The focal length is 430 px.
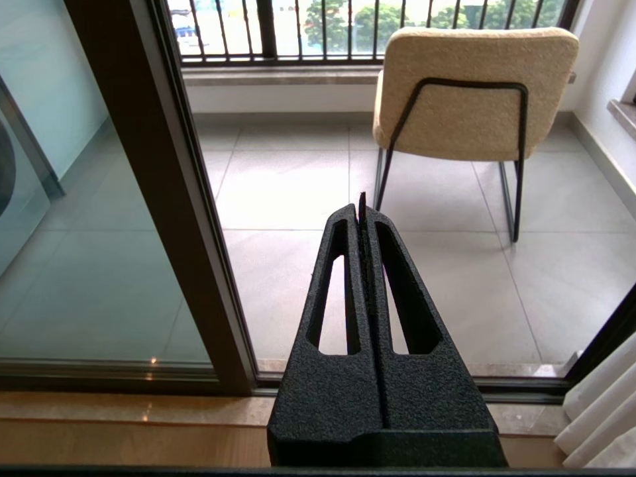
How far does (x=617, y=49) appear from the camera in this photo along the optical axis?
1.906 metres

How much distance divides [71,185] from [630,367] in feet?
3.773

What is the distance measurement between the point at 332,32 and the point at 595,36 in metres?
1.242

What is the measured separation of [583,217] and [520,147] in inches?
23.87

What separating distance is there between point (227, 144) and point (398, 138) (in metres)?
1.043

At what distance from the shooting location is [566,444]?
1.030 metres

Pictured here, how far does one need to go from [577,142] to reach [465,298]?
1.280 meters

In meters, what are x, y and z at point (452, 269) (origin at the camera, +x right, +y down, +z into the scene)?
(0.501, 0.120, 1.607)

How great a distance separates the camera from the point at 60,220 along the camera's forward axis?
2.601 feet

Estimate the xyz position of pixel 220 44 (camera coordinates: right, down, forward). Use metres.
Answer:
(-0.504, -0.991, 2.206)

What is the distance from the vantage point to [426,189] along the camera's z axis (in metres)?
1.948

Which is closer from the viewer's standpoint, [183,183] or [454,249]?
[183,183]

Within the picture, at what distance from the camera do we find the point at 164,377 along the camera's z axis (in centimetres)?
121.1

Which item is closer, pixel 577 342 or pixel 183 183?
pixel 183 183

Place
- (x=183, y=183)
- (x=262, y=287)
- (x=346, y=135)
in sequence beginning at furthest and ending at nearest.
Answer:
1. (x=346, y=135)
2. (x=262, y=287)
3. (x=183, y=183)

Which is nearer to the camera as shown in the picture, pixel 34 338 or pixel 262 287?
pixel 34 338

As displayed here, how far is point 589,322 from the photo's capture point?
141.5 centimetres

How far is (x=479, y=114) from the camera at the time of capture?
4.421ft

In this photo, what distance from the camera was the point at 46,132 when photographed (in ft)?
2.154

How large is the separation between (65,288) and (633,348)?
4.036ft

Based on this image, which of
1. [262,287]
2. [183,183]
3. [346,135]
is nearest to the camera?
[183,183]

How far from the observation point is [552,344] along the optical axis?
4.468 ft

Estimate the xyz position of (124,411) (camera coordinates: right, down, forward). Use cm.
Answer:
(-55.9, 49.9, 122.5)
